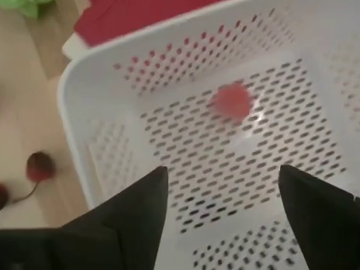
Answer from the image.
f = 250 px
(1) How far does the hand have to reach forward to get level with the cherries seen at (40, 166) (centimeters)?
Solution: 7.7 centimeters
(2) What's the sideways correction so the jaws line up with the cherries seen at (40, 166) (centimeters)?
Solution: left by 13.5 centimeters
